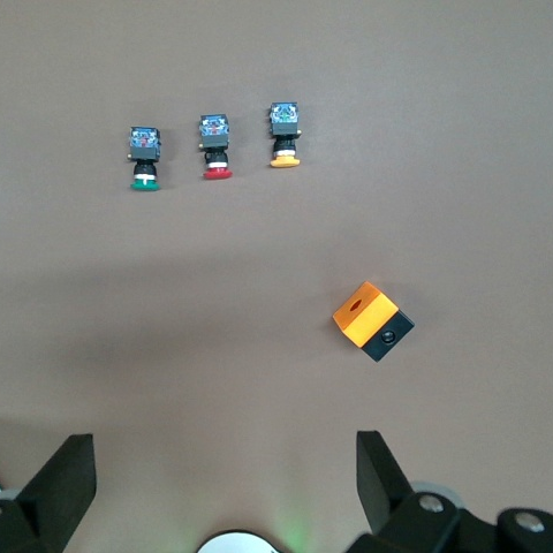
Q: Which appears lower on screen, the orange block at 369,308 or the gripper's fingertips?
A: The gripper's fingertips.
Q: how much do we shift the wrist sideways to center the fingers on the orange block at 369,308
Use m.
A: 0.161 m right.
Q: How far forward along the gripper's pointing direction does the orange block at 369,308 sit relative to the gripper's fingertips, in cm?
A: Approx. 40.7 cm.
